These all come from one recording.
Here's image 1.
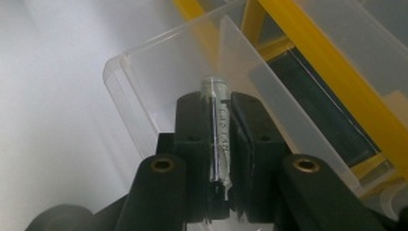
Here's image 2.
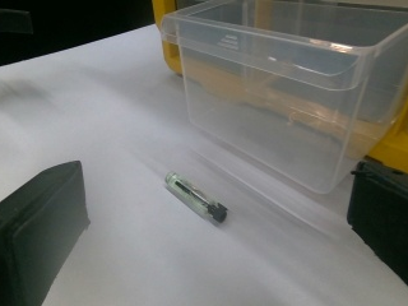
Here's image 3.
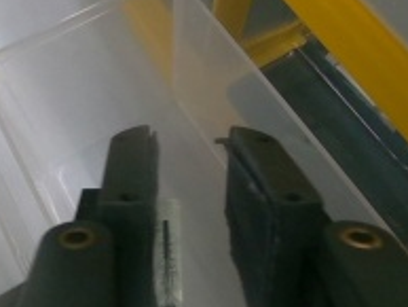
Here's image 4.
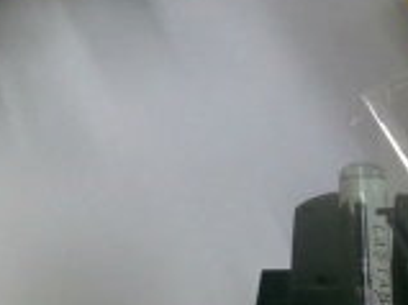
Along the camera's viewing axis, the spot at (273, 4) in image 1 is 157 mm out.
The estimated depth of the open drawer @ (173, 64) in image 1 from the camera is 198 mm.
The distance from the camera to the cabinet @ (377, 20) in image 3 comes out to 114 mm.
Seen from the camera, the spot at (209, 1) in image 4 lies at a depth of 356 mm.
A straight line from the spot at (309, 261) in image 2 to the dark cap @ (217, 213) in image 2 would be 56 mm long.
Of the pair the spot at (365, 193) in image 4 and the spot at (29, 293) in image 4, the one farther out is the spot at (29, 293) in image 4.
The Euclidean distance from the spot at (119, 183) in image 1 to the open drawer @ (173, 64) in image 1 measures 104 mm.
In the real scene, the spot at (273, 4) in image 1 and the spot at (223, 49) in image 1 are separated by 50 mm, point to point.
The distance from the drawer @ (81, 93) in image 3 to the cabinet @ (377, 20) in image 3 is 160 mm.
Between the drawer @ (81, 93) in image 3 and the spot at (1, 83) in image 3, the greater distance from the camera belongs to the drawer @ (81, 93) in image 3.
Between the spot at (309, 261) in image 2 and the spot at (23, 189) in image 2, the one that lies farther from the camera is the spot at (309, 261) in image 2.
